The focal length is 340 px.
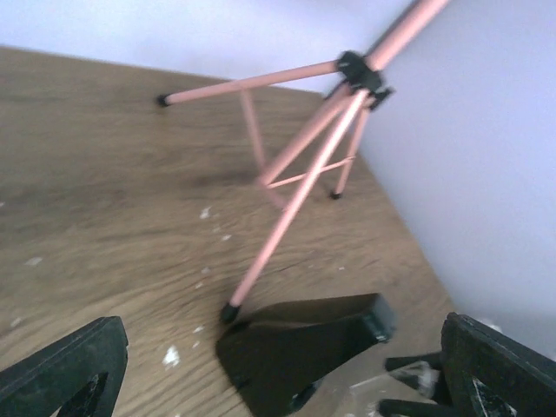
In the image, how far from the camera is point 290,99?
79.6cm

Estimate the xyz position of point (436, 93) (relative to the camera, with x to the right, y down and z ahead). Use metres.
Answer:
(0.348, -0.265, 0.757)

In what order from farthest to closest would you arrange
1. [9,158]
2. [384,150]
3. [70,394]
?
[384,150], [9,158], [70,394]

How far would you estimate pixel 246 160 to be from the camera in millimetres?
596

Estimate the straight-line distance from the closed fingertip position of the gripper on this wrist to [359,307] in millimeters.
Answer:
214

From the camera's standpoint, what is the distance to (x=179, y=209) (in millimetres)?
464

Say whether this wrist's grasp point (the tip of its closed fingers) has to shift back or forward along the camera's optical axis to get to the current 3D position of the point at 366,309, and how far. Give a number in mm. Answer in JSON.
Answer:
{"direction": "forward", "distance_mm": 189}

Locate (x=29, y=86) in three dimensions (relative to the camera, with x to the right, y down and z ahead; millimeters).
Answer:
(-322, -159, 429)

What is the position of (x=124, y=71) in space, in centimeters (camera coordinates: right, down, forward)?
(-25.0, -22.3, 53.8)

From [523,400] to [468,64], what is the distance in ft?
2.637

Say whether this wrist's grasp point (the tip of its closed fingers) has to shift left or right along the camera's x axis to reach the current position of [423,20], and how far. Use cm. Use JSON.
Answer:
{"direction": "right", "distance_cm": 13.6}

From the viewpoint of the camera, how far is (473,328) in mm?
80

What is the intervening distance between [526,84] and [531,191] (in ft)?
0.671

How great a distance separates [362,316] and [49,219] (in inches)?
13.22

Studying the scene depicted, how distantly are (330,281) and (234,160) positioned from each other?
25.8cm

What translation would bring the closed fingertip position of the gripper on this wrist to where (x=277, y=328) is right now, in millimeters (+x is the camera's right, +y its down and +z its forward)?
(-4, 80, 238)

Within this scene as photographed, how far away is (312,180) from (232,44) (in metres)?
0.380

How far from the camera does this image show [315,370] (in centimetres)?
30.9

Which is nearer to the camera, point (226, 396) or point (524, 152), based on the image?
point (226, 396)

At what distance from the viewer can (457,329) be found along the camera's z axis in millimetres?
86

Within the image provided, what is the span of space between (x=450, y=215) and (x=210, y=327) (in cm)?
60.8

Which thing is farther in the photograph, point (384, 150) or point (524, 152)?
point (384, 150)

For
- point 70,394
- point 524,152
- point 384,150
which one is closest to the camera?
point 70,394

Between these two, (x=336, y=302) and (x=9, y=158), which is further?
(x=9, y=158)

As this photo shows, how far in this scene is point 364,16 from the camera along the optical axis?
0.717m

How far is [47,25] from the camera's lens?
445mm

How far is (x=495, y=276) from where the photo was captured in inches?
28.41
